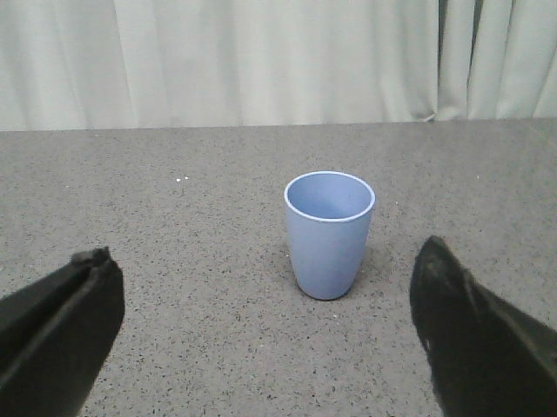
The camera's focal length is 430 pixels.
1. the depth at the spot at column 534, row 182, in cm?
Roughly 58.3 centimeters.
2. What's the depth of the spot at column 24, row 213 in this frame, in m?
Roughly 0.539 meters.
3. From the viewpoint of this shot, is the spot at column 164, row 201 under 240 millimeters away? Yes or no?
No.
